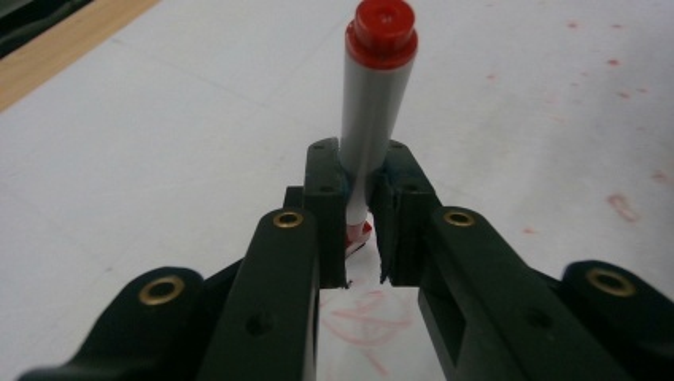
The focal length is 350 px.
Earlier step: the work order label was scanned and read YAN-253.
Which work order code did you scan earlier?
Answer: YAN-253
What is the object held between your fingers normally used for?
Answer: Writing or drawing
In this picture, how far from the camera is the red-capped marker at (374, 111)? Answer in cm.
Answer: 7.5 cm.
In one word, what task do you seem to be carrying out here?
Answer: Drawing
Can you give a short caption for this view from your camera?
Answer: Gripper holding a marker over a marked white surface
